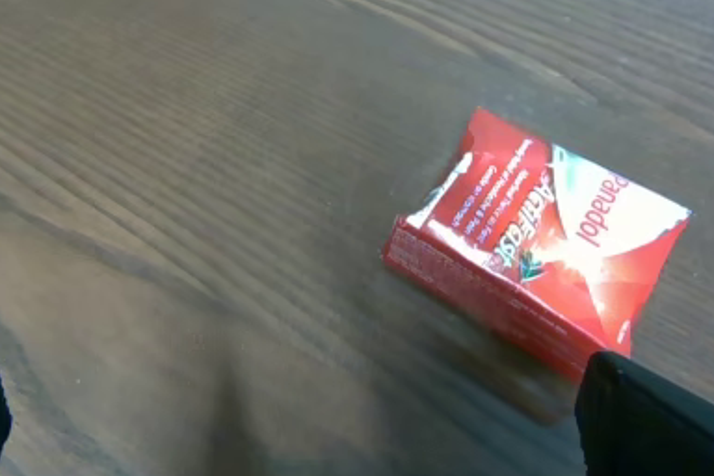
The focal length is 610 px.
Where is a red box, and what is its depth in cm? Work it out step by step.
Position in the image: (536, 244)
Edges: (430, 194), (643, 300)
Size in the image = √((643 − 430)² + (300 − 194)²) = 238 px
True size ≈ 7.6 cm
Depth = focal length × true size ÷ size in the image = 610 × 7.6 ÷ 238 = 19.5 cm
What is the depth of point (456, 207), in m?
0.209
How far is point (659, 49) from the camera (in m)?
0.313
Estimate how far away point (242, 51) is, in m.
0.310
